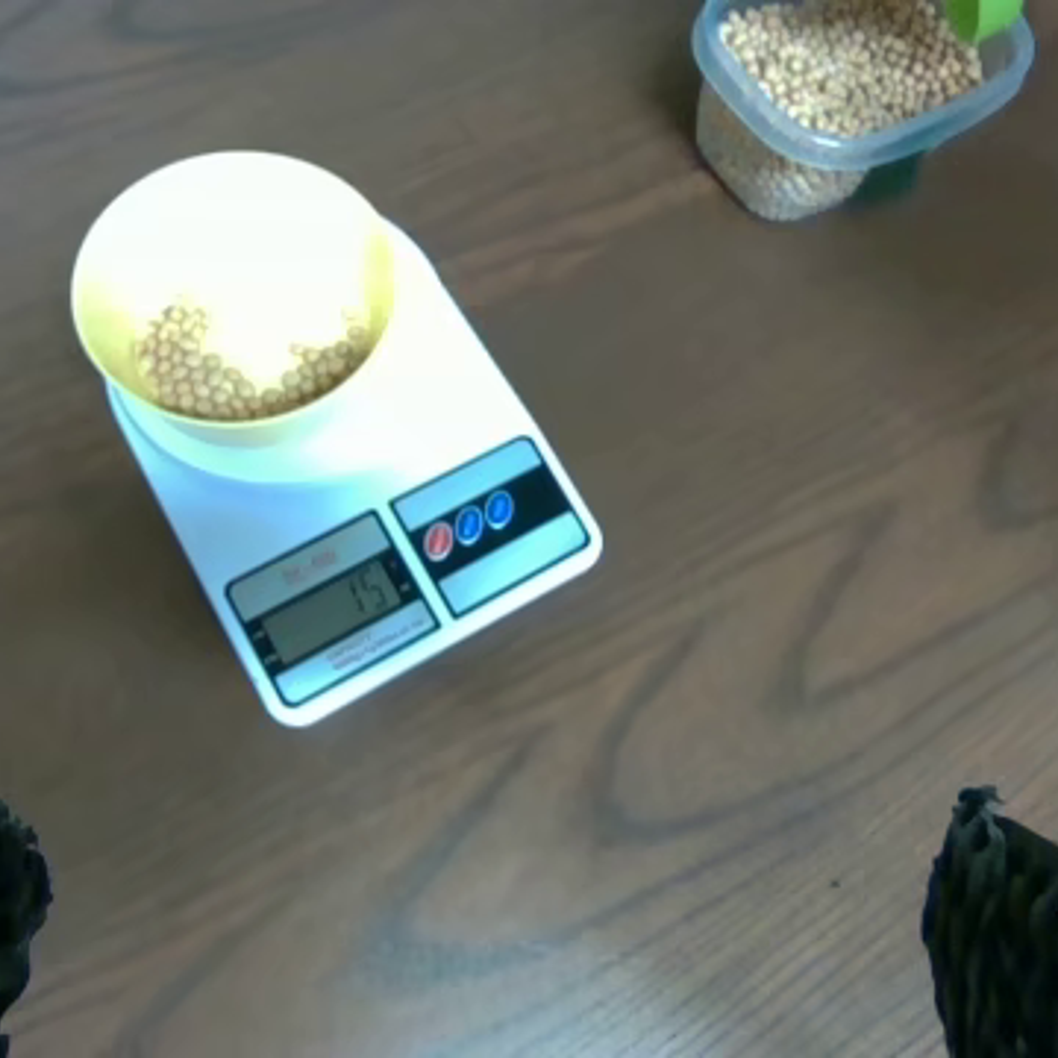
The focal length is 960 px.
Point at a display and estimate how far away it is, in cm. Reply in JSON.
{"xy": [354, 601], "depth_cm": 37.5}
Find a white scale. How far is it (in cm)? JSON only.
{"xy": [374, 539], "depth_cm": 38.3}
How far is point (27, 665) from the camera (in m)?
0.370
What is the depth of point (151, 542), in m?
0.394
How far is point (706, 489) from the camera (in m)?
0.429
